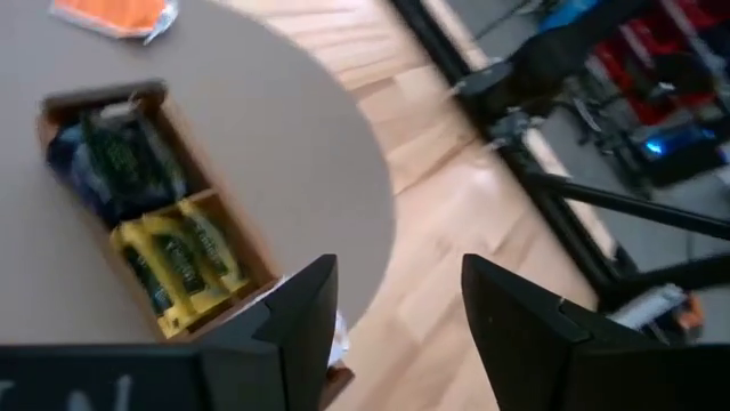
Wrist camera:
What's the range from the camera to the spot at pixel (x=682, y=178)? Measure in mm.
3286
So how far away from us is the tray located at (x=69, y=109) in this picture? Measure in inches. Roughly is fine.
8
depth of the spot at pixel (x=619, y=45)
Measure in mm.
3376
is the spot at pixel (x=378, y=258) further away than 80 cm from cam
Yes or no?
no
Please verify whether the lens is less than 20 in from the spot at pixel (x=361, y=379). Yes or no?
yes
